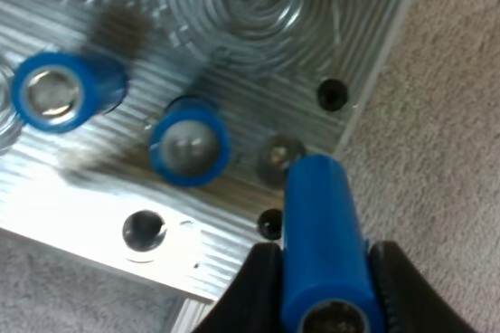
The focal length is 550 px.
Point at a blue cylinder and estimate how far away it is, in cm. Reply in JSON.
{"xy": [326, 267], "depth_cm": 8.9}
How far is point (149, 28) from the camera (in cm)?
16.7
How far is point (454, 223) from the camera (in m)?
0.259
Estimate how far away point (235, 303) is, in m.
0.082
